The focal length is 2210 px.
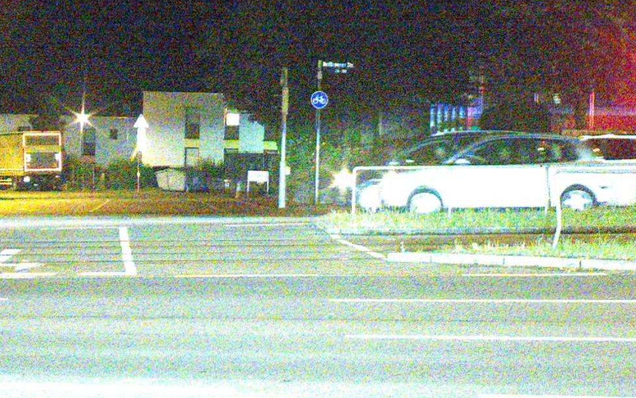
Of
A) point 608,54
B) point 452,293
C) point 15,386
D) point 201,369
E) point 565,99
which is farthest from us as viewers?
point 565,99

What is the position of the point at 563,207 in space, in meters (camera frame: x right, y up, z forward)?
(3.83, -0.13, 34.71)

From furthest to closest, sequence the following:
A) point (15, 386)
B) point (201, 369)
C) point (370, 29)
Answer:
point (370, 29), point (201, 369), point (15, 386)

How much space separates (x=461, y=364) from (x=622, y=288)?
6475 millimetres

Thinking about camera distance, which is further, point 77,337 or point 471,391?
point 77,337

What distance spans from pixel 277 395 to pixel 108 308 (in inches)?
245

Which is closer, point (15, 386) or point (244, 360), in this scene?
point (15, 386)

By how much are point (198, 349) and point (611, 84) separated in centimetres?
3641

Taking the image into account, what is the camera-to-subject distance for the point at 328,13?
58.9 m

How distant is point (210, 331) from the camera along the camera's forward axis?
58.3ft

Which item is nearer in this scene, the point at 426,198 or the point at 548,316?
the point at 548,316

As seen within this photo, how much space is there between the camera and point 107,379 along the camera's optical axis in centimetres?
1410

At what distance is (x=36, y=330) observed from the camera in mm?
17443

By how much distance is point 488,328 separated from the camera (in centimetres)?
1790

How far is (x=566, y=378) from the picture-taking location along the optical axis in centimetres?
1474

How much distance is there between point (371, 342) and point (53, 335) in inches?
95.7

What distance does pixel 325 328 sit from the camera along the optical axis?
1781 centimetres

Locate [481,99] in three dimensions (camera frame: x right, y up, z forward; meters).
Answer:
(4.79, 2.89, 65.09)

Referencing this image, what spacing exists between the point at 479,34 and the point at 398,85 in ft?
18.8

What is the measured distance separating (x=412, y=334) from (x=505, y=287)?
4.35m

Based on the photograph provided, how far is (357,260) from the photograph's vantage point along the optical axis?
26.4m

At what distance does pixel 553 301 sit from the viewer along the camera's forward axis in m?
20.4

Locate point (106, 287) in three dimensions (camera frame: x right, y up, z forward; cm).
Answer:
(-210, -87, 2190)
